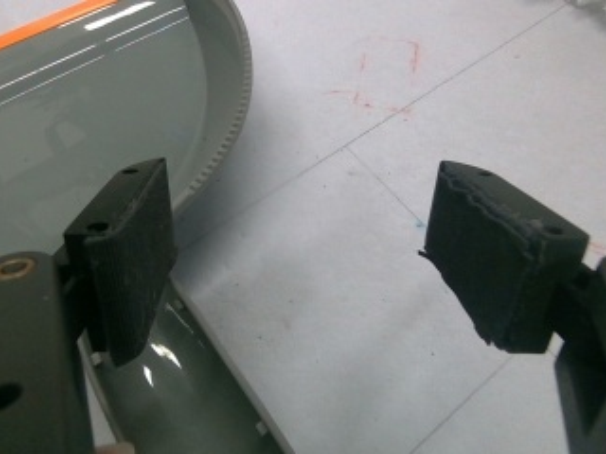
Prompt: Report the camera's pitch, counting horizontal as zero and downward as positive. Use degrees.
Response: 64

